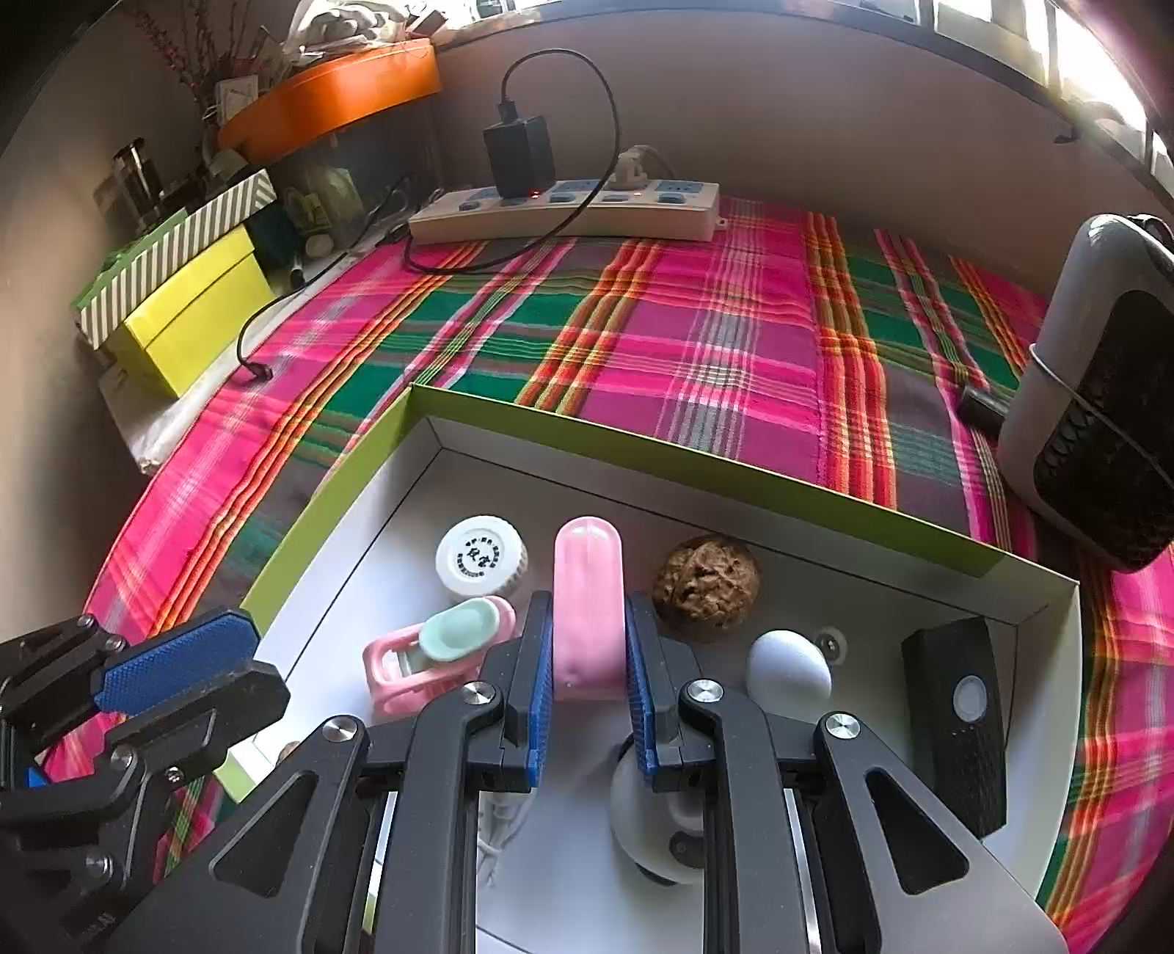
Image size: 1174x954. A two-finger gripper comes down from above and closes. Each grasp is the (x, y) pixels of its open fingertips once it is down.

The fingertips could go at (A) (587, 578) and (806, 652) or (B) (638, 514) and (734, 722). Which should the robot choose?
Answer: A

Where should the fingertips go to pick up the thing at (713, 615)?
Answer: [[620, 578], [782, 623]]

